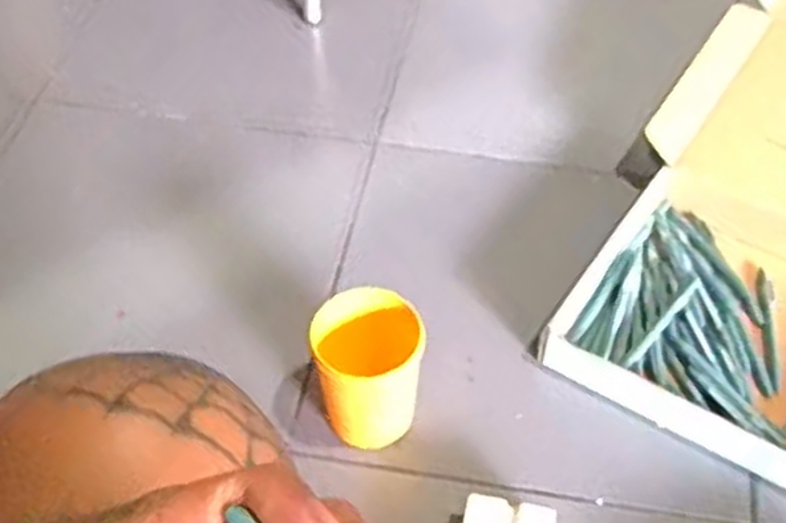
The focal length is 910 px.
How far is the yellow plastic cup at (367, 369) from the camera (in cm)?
75.0
